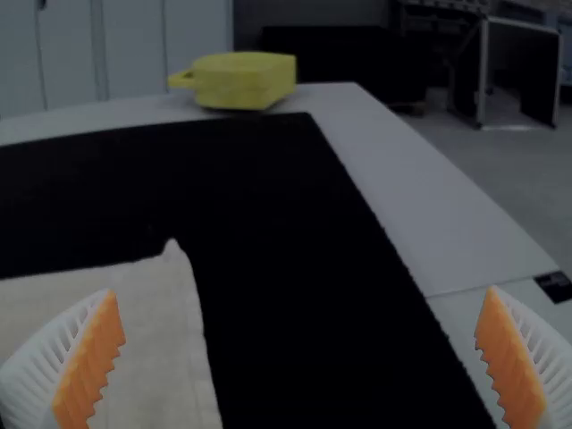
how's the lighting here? Dim and a bit murky
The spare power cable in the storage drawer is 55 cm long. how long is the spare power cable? The spare power cable is 55 cm long.
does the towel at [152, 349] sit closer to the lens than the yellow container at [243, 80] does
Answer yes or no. yes
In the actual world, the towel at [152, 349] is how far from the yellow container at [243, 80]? 62.7 centimeters
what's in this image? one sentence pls A wrist camera view of a gripper with white and orange ribbed fingers over a table with a black covering, a pale cloth and a yellow object near the far edge.
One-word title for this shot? Workspace
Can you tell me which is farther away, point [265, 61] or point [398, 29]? point [398, 29]
